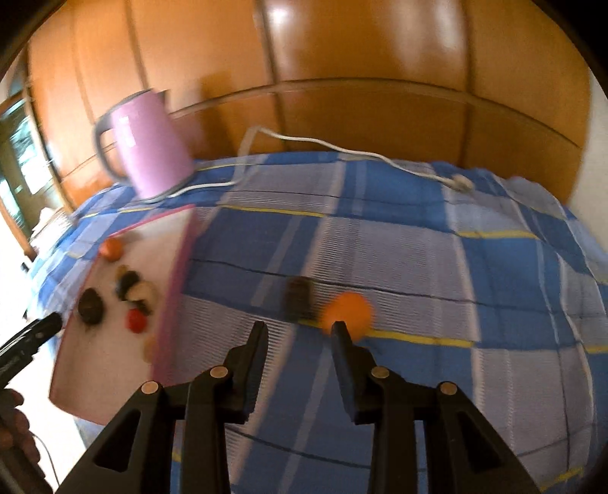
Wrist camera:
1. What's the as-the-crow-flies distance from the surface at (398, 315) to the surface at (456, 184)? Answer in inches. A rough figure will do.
Close to 10 in.
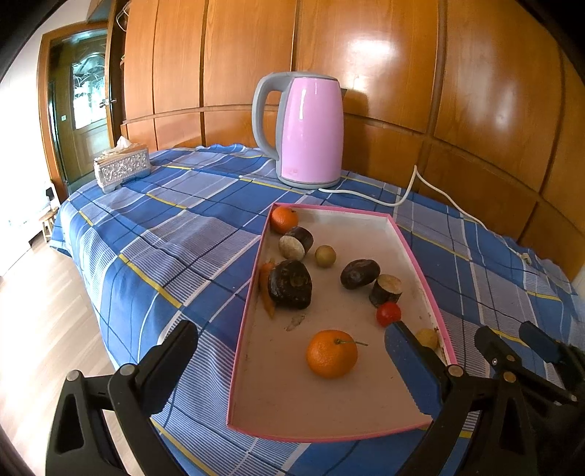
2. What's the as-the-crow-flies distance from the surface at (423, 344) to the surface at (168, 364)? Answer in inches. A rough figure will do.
Close to 8 in.
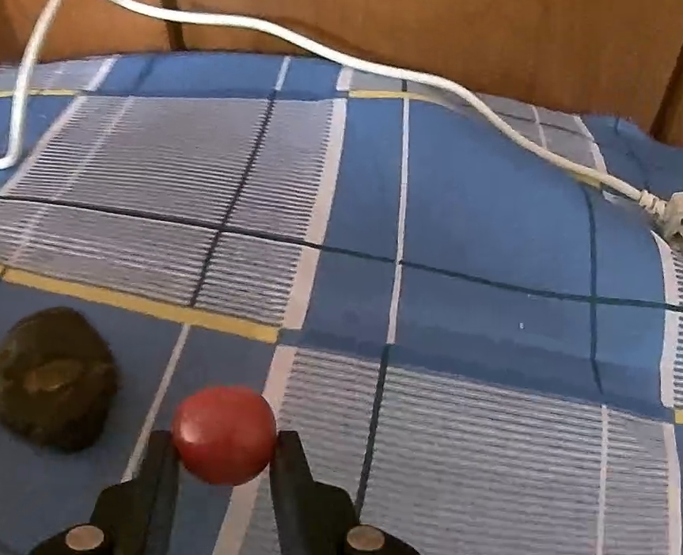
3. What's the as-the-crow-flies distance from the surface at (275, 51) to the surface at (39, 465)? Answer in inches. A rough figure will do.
Close to 12 in.
